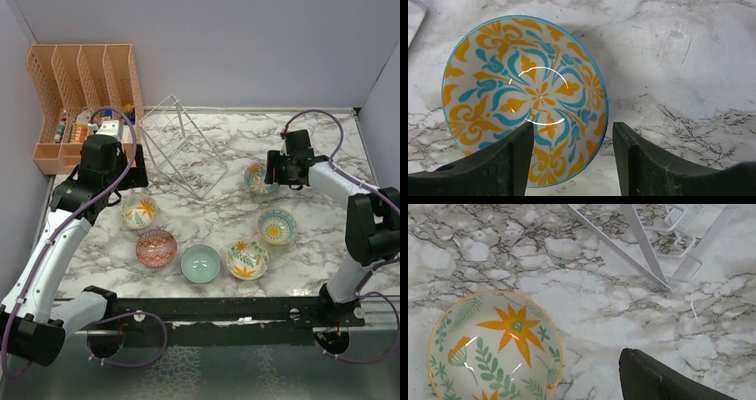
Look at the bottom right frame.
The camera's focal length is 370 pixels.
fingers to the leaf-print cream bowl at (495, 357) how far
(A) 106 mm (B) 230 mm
(B)

